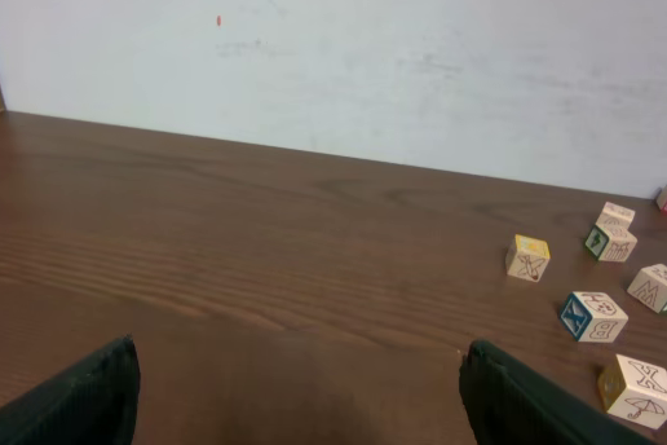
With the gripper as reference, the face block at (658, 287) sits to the right.
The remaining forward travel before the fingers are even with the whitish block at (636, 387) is 12.0 cm.
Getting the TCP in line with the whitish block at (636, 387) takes 21.5 cm right and 14.5 cm down.
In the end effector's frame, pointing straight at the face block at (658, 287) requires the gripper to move down.
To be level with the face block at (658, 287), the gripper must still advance 23.6 cm.
